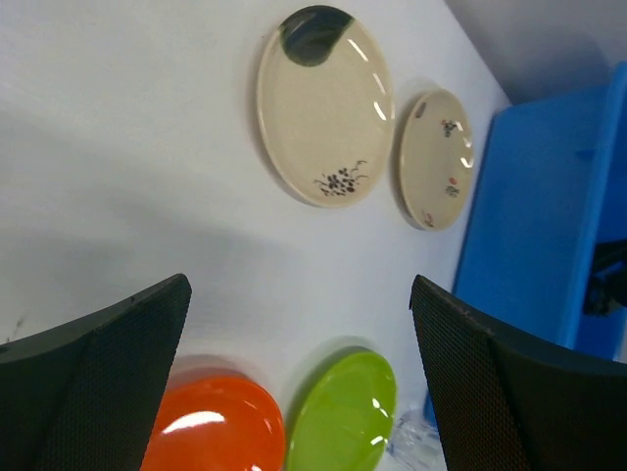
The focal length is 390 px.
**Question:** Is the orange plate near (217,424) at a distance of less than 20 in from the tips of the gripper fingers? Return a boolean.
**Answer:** true

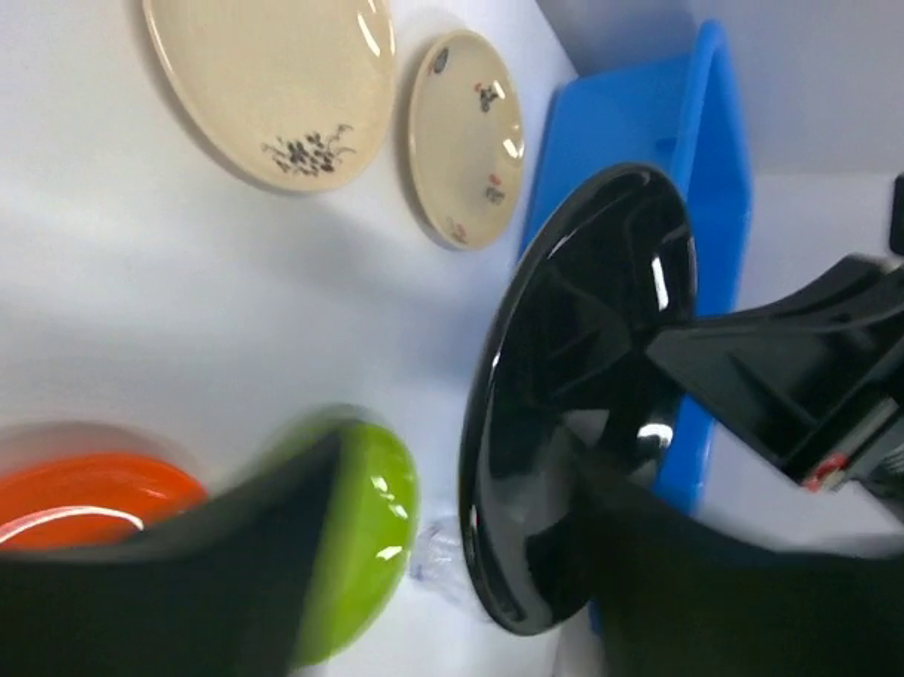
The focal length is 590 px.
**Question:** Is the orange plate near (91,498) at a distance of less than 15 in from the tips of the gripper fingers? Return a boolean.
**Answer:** true

